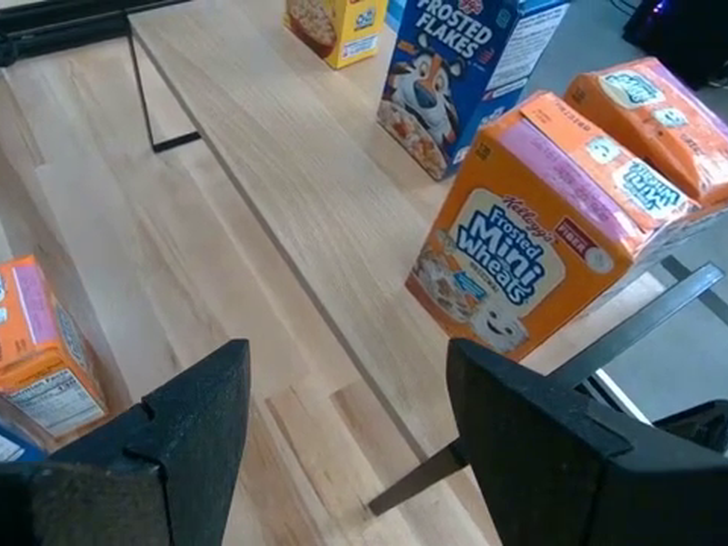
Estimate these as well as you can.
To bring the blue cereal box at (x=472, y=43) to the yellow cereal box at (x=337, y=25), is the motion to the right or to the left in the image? left
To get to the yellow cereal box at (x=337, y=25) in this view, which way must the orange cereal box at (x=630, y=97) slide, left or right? left
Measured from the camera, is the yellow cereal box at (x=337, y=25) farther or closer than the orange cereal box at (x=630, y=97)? farther
